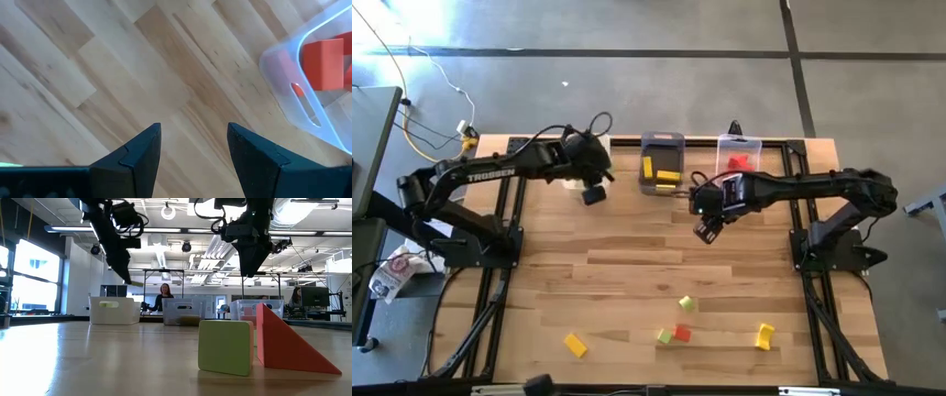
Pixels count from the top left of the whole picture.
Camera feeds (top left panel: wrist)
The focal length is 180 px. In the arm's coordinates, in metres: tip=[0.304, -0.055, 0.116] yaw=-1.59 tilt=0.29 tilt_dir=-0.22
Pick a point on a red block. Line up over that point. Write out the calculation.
Red block: at (326, 56)
Where the gripper would land: (181, 105)
Offset right in the picture ≈ 0.174 m
Offset up in the picture ≈ 0.064 m
Picture right, in the arm's axes = (cos(yaw), sin(yaw)) = (cos(-1.59), sin(-1.59)) = (-0.019, -1.000)
Picture up, in the arm's axes = (-sin(yaw), cos(yaw)) = (1.000, -0.019)
Move = offset right × picture right + offset up × picture up = 0.174 × (-0.019, -1.000) + 0.064 × (1.000, -0.019) = (0.061, -0.175) m
Goal = tip + move = (0.304, -0.055) + (0.061, -0.175) = (0.365, -0.230) m
Length of the move = √(0.061² + (-0.175)²) = 0.185 m
Lined up already (within 0.02 m)? 0.185 ≥ 0.02, so no
